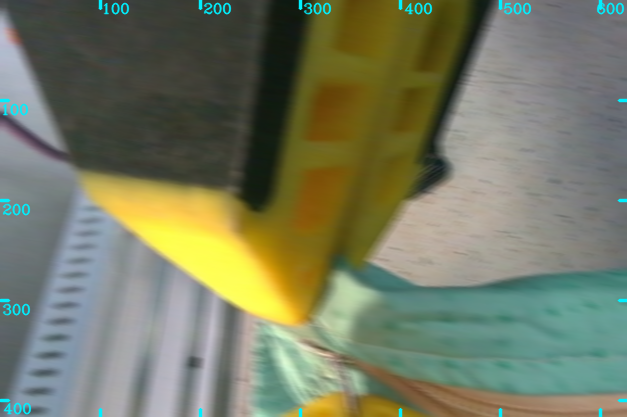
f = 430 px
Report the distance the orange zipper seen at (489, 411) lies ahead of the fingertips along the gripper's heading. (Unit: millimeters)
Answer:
11 mm
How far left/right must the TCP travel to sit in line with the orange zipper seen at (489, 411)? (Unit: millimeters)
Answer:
Right by 34 mm
